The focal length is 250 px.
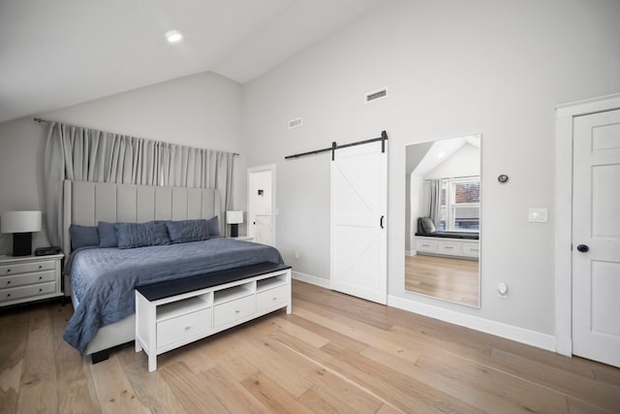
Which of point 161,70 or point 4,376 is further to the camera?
point 161,70

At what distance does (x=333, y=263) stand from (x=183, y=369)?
2.31m

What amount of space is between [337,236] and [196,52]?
124 inches

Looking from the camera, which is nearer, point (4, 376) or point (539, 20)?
point (4, 376)

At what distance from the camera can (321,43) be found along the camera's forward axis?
156 inches

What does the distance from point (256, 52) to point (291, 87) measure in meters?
0.80

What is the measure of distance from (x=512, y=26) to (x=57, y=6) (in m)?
3.52

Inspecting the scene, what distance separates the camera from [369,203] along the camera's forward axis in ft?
11.0

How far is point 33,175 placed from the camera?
3225 millimetres

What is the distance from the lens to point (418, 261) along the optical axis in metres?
3.01

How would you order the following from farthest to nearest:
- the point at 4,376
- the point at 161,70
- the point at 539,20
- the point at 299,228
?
the point at 299,228 > the point at 161,70 > the point at 539,20 > the point at 4,376

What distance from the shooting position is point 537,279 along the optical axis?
2.25 metres

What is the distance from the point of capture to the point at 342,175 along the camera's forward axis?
11.9ft

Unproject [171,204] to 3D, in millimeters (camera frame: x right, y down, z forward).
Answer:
(-2354, -50, 4266)

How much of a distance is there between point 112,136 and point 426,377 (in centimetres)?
485

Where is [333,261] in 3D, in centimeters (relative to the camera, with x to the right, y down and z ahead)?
(36, 81, 376)

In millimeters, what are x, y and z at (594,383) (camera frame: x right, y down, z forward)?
(1994, 1237, 1755)

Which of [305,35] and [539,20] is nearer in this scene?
[539,20]

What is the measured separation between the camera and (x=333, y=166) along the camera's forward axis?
3736 mm

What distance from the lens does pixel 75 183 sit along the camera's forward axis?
3352 mm

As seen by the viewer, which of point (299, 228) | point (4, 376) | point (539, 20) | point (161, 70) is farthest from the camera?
point (299, 228)

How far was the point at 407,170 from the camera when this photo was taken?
3033 mm

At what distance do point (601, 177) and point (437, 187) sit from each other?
4.08ft
